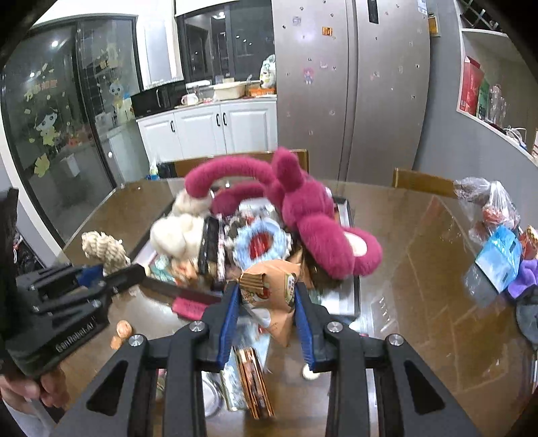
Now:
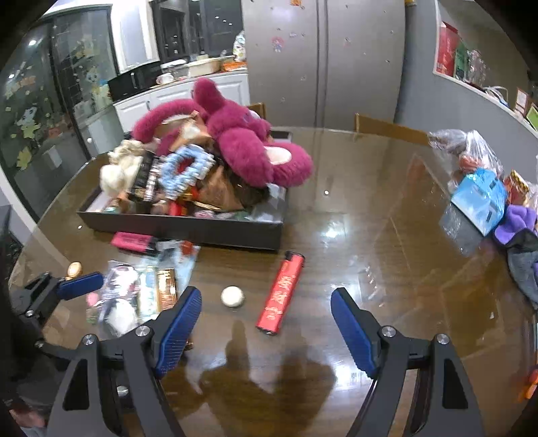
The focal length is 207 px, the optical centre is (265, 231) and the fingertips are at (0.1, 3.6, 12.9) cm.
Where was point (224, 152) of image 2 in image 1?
[308, 241]
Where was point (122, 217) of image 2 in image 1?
[190, 292]
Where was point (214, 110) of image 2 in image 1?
[293, 186]
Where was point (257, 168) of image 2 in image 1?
[343, 267]
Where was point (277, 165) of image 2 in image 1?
[355, 258]
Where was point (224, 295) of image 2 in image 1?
[304, 371]
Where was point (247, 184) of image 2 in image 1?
[328, 276]
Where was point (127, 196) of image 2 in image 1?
[197, 271]
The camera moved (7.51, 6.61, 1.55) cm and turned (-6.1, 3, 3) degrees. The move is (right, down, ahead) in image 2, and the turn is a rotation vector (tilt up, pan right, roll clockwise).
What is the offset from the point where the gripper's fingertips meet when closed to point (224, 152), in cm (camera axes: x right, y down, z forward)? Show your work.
Same point in image 1: (308, 241)
Lens distortion: small
Without the rotation = (308, 241) rotated by (6.1, -3, -3) degrees = (297, 217)
Parallax in x = 297 - 224 = 73 px
Pixels from centre = 297 - 265 = 32 px
Depth = (focal length * move right - pixels from centre * move ahead) / parallax = (207 * 7.51 - 32 * 1.55) / 73 = (1554.57 - 49.6) / 73 = 1504.97 / 73 = 20.6 cm
Right of the camera: about -4.3 cm
Down from the camera: about -8.4 cm
From the fingertips = (right, down, depth) - fingertips = (-4.3, -8.4, 20.6) - (0.1, 3.6, 12.9) = (-4.4, -12.0, 7.7) cm
Would the fingertips close on that exact spot? no
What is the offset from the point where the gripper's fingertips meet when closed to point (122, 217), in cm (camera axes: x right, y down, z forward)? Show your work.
Same point in image 1: (190, 292)
Lens distortion: too large to triangulate
Depth by eye: about 20.5 cm
Right of the camera: about -17.1 cm
Down from the camera: about -1.7 cm
From the fingertips = (right, down, depth) - fingertips = (-17.1, -1.7, 20.5) - (0.1, 3.6, 12.9) = (-17.2, -5.3, 7.6) cm
Would the fingertips close on that exact spot? no
